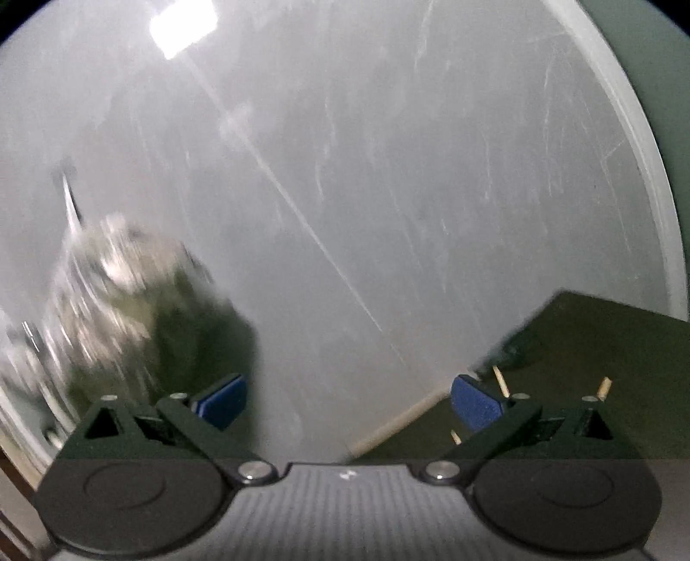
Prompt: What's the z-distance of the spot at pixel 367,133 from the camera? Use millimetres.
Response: The camera is 425 mm from the spot at pixel 367,133.

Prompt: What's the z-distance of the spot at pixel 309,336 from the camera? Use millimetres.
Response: The camera is 459 mm from the spot at pixel 309,336.

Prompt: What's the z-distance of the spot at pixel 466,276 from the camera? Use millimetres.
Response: The camera is 484 mm from the spot at pixel 466,276.

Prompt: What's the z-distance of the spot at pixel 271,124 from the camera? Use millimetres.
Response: The camera is 400 mm from the spot at pixel 271,124.

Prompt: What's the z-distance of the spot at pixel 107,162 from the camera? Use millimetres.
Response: The camera is 358 mm from the spot at pixel 107,162.

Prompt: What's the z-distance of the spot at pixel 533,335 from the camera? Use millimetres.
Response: The camera is 469 mm from the spot at pixel 533,335.

